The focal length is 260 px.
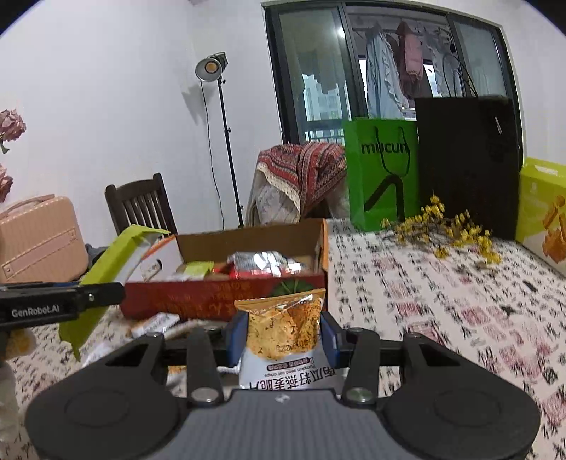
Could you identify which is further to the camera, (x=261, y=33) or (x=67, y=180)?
(x=261, y=33)

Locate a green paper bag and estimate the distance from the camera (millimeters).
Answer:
[382, 173], 558 millimeters

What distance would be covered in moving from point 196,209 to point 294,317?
1710 millimetres

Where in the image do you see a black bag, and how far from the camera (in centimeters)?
(467, 163), 45.2 centimeters

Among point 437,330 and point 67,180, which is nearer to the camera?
point 437,330

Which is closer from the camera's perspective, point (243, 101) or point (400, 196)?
point (400, 196)

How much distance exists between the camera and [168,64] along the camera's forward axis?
1.250 meters

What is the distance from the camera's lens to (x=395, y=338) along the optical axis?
265mm

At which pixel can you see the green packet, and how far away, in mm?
[110, 262], 193 mm

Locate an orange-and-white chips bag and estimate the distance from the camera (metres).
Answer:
(281, 329), 0.136 metres

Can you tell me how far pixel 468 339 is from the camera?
0.231 metres

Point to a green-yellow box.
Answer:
[545,216]

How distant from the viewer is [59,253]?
0.500m

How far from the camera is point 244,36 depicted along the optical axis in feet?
4.924

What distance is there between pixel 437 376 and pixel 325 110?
223.9 cm

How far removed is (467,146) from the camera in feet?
1.436

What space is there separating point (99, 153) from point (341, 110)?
1.798 m

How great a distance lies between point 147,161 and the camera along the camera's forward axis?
3.810ft

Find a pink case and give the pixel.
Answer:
(39, 237)

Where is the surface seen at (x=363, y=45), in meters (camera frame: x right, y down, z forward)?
(0.854, -2.253, 2.061)

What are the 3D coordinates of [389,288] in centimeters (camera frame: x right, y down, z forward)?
(15.5, 4.8, 36.3)

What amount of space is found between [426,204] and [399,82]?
7.613 feet

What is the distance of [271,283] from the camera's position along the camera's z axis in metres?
0.299
